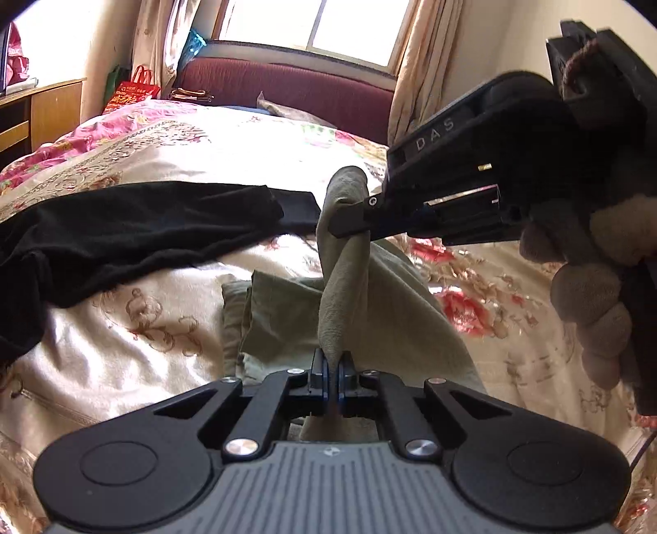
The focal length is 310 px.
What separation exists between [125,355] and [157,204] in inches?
8.40

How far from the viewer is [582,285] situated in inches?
3.49

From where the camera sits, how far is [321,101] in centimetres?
189.1

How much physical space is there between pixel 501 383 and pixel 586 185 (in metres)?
0.273

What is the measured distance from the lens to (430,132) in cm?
10.4

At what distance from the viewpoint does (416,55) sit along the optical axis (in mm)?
1695

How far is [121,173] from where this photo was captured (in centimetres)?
38.8

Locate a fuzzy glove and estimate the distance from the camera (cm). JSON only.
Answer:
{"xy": [591, 296], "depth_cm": 8.5}

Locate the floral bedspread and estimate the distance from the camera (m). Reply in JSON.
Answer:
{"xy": [136, 341], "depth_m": 0.219}

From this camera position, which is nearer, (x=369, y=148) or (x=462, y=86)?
(x=369, y=148)

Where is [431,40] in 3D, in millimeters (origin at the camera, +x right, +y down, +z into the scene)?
(724, -1799, 1634)

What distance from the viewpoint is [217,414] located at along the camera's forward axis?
7.4cm

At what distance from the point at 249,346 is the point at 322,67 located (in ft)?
7.706

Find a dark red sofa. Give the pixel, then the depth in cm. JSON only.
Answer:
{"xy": [287, 90], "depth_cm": 182.0}

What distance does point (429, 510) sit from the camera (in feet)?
0.137

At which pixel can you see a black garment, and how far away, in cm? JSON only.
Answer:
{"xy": [136, 234], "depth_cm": 28.5}

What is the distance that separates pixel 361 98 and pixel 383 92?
7.01 inches

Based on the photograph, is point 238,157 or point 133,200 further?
point 238,157

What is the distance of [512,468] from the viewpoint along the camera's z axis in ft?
0.156

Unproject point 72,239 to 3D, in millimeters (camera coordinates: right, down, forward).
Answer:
(-269, -49, 230)
